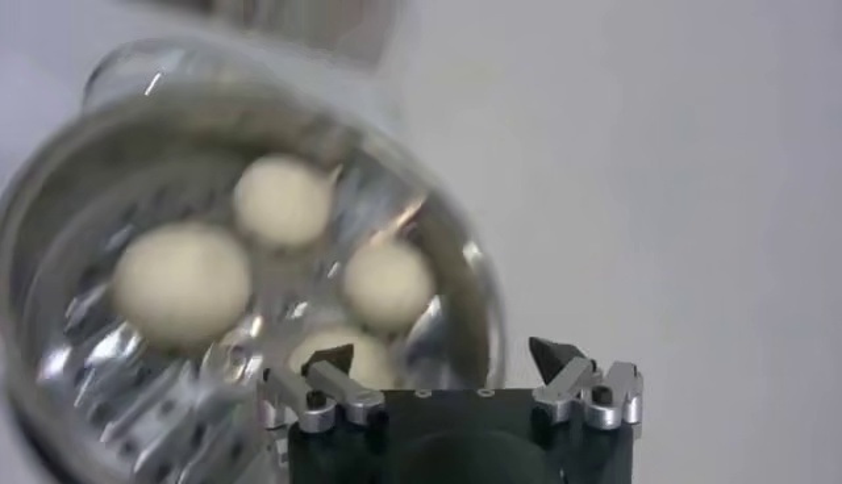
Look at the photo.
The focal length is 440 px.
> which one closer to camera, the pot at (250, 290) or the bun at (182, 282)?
bun
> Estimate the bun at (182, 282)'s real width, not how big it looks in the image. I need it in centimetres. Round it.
8
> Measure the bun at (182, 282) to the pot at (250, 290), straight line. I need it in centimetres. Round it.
5
